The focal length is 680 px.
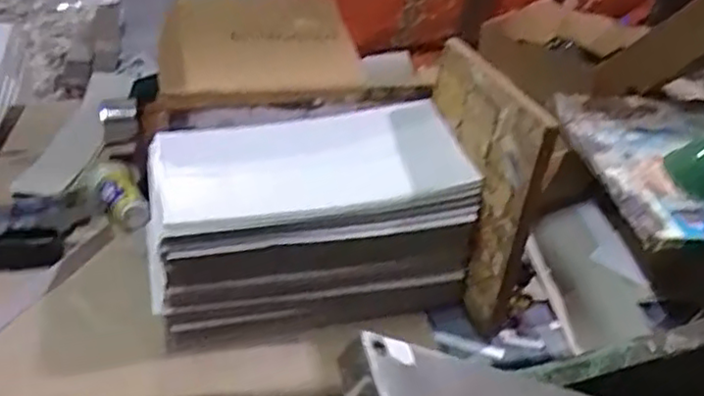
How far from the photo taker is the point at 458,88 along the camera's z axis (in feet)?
2.773

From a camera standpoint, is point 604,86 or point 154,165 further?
point 604,86

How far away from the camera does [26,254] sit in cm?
87.4

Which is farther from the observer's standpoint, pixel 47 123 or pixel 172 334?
pixel 47 123

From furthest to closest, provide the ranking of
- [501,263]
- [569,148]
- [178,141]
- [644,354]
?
[569,148]
[178,141]
[501,263]
[644,354]

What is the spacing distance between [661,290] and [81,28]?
7.955ft

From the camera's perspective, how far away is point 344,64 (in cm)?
112.5

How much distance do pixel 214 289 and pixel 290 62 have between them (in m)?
0.459

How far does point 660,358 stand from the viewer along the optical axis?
692 mm

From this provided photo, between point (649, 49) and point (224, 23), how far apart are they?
27.13 inches

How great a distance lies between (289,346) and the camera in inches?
31.60

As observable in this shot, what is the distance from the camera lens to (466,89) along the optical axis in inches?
32.64

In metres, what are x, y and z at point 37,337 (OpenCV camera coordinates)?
(-0.350, 0.155, 0.762)

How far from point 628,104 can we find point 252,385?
0.758m

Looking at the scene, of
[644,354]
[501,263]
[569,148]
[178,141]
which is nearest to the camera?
[644,354]

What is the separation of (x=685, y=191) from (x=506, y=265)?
1.038 feet

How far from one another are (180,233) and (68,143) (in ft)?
1.555

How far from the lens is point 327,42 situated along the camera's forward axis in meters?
1.090

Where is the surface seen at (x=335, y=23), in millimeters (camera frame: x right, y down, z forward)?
(-25, -273, 1070)

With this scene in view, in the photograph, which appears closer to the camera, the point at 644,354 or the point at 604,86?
the point at 644,354

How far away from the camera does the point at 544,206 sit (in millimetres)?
1074

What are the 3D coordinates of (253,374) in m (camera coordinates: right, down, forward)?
(-0.110, 0.197, 0.764)

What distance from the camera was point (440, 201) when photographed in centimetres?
78.7
